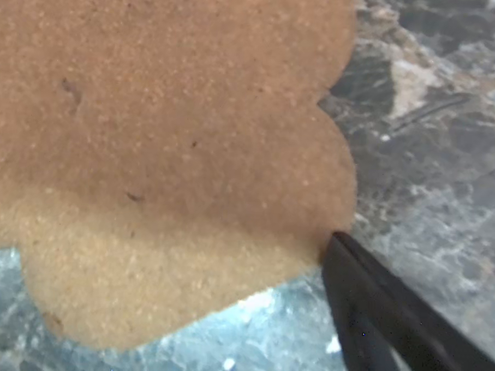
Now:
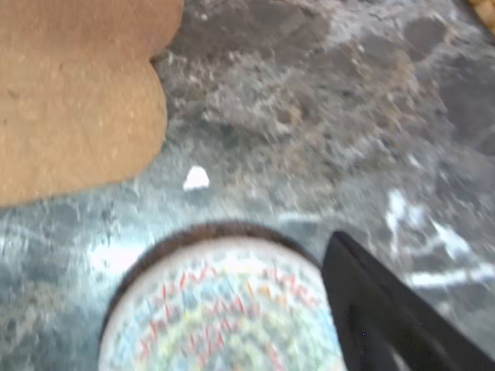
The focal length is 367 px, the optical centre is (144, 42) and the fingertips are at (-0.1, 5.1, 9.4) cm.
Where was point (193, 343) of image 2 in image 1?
out of view
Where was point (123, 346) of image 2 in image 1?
out of view
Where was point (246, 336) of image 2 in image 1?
out of view
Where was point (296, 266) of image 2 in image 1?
out of view
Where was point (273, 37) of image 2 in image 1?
[475, 170]
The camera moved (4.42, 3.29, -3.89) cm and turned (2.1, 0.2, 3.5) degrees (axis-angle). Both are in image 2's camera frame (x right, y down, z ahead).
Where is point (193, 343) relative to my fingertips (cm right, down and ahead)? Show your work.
In image 1: out of view, so can't triangulate
Depth by eye ≈ 14.9 cm
Right of the camera ≈ 2.0 cm
Down from the camera ≈ 11.4 cm
Offset = (right, down, depth) - fingertips = (2.0, 11.4, 14.9) - (-0.1, 5.1, 9.4) = (2.1, 6.3, 5.5) cm
Between the fingers? no
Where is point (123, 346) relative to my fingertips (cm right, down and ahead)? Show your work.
In image 1: out of view, so can't triangulate
Depth by eye ≈ 14.7 cm
Right of the camera ≈ -0.8 cm
Down from the camera ≈ 11.4 cm
Offset = (right, down, depth) - fingertips = (-0.8, 11.4, 14.7) - (-0.1, 5.1, 9.4) = (-0.7, 6.3, 5.3) cm
Between the fingers? no
